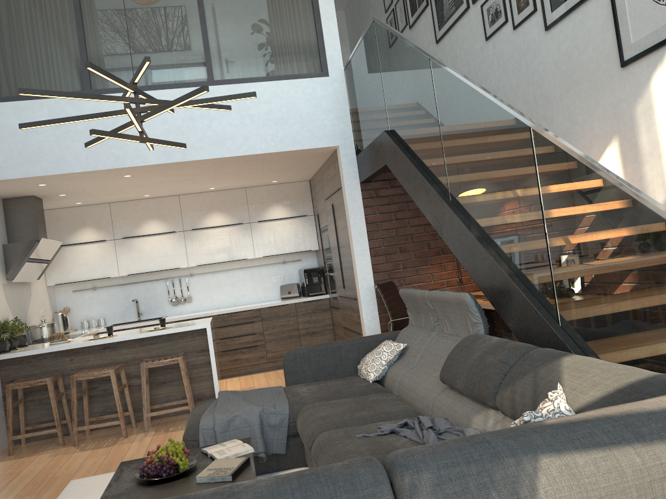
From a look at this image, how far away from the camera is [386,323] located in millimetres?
5748

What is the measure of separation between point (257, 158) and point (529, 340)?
3.68m

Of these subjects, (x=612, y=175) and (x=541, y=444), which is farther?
(x=612, y=175)

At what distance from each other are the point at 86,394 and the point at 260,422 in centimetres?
251

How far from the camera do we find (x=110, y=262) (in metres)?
7.28

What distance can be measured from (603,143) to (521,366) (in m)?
2.21

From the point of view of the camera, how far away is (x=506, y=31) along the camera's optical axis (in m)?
4.96

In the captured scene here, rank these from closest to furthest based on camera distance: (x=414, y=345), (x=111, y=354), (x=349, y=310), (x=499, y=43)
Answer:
(x=414, y=345), (x=499, y=43), (x=111, y=354), (x=349, y=310)

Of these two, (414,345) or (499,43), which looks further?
(499,43)

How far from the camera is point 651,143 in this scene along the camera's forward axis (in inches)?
138

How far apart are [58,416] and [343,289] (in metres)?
3.09

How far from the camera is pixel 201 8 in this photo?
5585 millimetres

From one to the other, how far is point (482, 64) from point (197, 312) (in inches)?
181

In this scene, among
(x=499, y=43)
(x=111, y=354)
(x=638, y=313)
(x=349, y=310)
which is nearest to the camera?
(x=638, y=313)

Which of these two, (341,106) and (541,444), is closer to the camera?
(541,444)

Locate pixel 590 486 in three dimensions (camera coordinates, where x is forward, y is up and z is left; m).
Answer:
(1.37, -0.57, -0.61)

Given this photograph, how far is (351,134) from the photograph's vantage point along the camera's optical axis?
5.77 m

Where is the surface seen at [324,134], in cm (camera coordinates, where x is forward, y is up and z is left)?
(572, 114, 8)

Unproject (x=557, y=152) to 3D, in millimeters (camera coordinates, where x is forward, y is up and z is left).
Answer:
(2490, 420, -970)

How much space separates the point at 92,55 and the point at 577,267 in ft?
15.8

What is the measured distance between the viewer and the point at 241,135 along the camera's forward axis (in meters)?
5.58

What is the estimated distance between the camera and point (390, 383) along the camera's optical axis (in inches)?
152

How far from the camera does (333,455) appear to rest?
256cm
